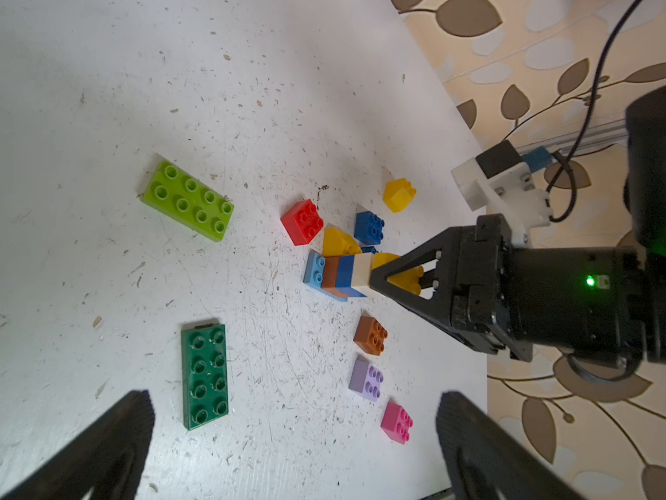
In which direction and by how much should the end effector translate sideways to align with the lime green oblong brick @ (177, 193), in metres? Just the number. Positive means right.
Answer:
-0.085
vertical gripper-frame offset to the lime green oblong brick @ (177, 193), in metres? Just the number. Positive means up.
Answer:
0.019
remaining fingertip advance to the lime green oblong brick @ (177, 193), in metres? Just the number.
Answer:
0.143
